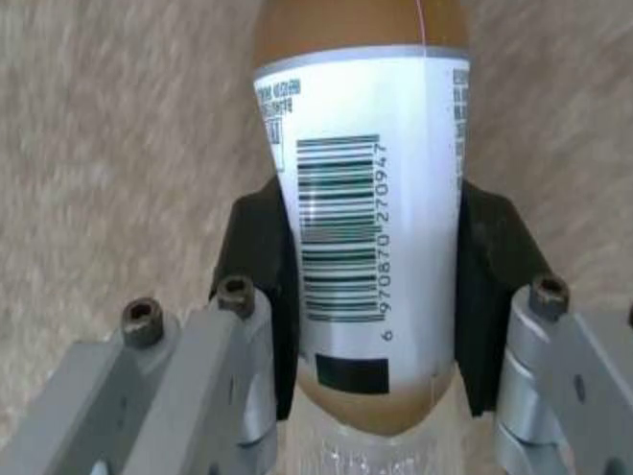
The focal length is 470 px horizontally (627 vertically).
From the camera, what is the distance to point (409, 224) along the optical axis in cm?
10.0

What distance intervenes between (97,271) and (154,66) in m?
0.064

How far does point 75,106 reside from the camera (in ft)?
0.567

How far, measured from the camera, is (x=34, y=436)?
2.56 inches

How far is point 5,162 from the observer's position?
180mm

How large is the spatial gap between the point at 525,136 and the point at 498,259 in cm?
6.5

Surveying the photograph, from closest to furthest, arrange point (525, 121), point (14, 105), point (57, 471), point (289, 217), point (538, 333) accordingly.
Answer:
point (57, 471) → point (538, 333) → point (289, 217) → point (525, 121) → point (14, 105)

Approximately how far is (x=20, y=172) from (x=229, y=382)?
150 millimetres

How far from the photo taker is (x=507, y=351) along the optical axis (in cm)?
9.2

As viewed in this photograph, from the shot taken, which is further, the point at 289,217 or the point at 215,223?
the point at 215,223

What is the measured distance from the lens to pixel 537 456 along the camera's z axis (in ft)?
0.298

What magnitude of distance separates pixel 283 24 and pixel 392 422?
0.232ft

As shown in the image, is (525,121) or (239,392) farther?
(525,121)

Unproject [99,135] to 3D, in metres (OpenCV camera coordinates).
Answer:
(-0.082, -0.029, 0.174)

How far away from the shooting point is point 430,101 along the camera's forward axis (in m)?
0.096

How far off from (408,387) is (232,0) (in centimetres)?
11.5

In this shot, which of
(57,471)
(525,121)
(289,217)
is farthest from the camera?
(525,121)

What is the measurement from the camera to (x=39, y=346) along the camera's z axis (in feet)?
0.626

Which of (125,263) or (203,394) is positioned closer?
(203,394)

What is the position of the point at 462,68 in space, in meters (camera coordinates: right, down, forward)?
(0.032, -0.028, 0.100)

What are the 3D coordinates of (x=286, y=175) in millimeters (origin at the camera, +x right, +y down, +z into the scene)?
(-7, -11, 105)

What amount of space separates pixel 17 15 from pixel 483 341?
0.590 feet

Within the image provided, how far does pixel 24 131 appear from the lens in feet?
0.581
